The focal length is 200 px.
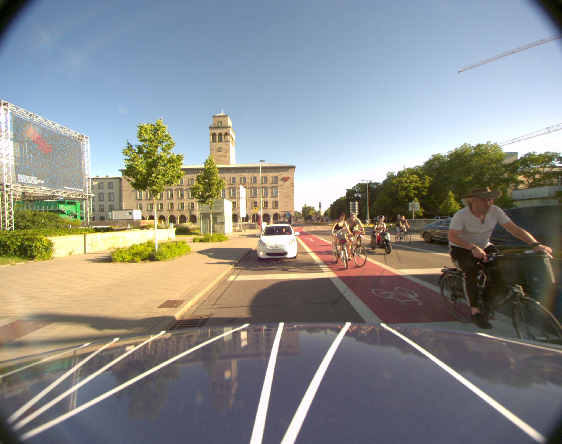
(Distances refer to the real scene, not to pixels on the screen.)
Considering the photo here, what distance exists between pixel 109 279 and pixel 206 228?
56.8 feet

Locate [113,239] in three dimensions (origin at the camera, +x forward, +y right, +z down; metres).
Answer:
(11.10, -9.50, 0.86)

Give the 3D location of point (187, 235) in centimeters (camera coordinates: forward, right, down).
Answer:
(2273, -1094, 132)

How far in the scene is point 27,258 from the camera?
7.67m

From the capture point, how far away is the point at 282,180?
67253 millimetres

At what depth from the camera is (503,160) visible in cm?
6942

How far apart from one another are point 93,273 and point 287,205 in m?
61.5

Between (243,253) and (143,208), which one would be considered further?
(143,208)

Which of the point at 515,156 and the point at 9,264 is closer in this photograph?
the point at 9,264

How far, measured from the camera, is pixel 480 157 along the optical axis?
62909 millimetres

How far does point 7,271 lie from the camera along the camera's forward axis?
21.7 feet

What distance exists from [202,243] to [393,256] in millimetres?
12286

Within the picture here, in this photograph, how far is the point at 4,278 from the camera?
5.79 m

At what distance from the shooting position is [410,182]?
6319cm

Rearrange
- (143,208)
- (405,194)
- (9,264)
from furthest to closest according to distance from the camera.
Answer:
(143,208) → (405,194) → (9,264)

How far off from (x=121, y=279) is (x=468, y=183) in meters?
85.0

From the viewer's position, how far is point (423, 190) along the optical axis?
2511 inches

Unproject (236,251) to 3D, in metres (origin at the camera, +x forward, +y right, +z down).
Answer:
(11.05, -2.57, 1.52)

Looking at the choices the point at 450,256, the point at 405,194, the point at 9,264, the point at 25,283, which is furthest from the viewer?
the point at 405,194

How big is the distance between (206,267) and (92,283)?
3.05 metres

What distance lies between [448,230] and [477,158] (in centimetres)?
8582

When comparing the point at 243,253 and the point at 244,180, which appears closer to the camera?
the point at 243,253

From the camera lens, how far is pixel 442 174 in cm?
6785
